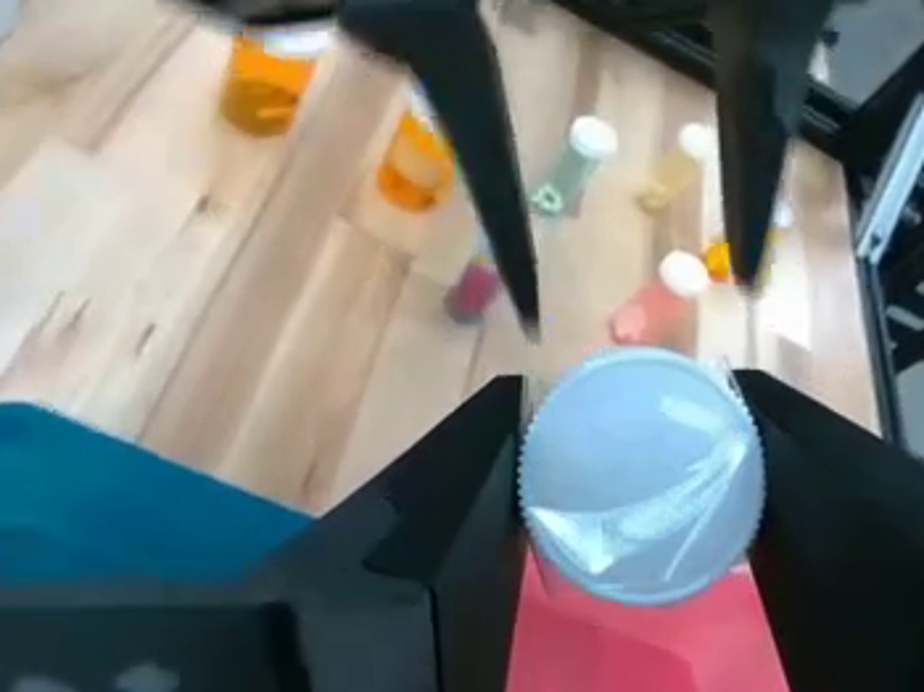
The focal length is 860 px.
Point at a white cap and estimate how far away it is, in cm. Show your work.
Pixel: (640, 479)
Edge pixels: (641, 349), (641, 603)
Size in pixels = 603 - 349 = 254 px
Actual size ≈ 2.5 cm
Depth = focal length · actual size / size in pixels = 860 · 2.5 / 254 = 8.5 cm
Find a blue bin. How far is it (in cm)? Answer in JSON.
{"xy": [38, 503], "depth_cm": 28.4}
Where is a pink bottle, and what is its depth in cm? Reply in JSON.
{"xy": [648, 318], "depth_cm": 47.9}
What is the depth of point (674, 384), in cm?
8.8
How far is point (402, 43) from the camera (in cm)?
17.1
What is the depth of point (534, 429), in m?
0.088
